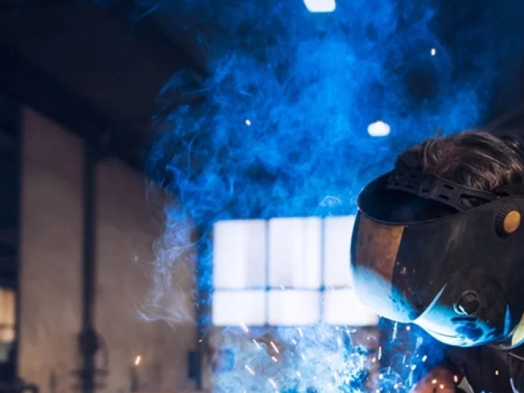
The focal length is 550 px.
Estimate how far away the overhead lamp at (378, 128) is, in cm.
488.3
